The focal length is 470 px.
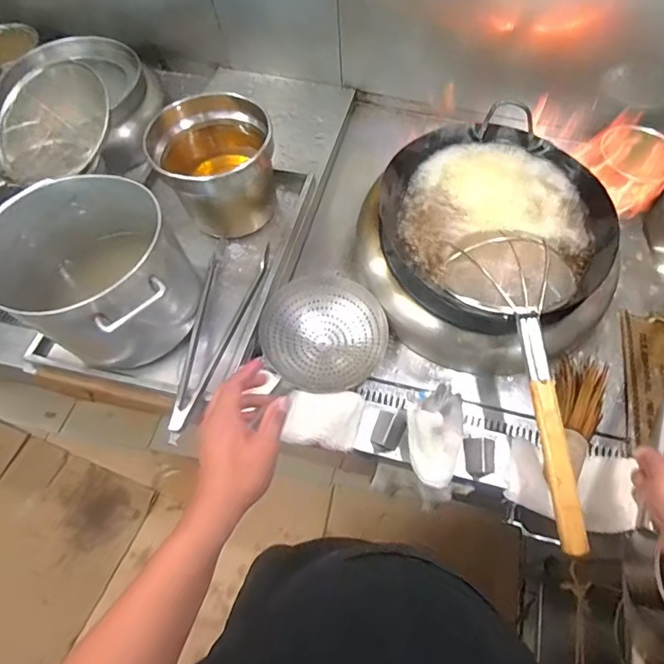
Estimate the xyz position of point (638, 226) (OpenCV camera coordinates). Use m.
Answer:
(0.717, -0.246, 1.001)

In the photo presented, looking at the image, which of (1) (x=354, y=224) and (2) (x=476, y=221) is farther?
(1) (x=354, y=224)

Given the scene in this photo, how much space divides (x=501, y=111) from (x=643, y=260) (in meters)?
0.474

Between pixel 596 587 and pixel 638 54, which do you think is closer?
pixel 638 54

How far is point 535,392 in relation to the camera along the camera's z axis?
2.266ft

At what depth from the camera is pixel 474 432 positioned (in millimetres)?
811

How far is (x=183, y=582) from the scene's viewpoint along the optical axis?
1.601 feet

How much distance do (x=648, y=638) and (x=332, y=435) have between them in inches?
20.62

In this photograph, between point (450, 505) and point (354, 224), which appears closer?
point (354, 224)

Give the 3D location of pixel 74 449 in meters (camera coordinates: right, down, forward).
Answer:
(-0.792, 0.351, 1.628)

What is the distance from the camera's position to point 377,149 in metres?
1.131

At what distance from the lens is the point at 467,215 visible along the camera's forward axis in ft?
2.845

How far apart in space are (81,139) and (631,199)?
112.4 cm

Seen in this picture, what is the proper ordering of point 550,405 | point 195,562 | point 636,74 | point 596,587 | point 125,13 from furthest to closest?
point 125,13, point 596,587, point 636,74, point 550,405, point 195,562

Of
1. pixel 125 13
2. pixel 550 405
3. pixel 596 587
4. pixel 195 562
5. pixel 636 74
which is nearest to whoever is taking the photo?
pixel 195 562

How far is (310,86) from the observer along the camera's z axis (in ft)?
3.899

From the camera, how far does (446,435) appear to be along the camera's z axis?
75.6cm

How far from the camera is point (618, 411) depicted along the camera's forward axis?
86.5 centimetres

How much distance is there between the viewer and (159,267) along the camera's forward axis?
79.6cm

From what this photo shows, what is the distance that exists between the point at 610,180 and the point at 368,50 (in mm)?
691

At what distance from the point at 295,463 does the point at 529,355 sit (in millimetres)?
986

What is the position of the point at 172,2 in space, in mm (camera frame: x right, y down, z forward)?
(-428, -892, 1212)

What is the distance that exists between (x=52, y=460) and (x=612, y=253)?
1666 mm
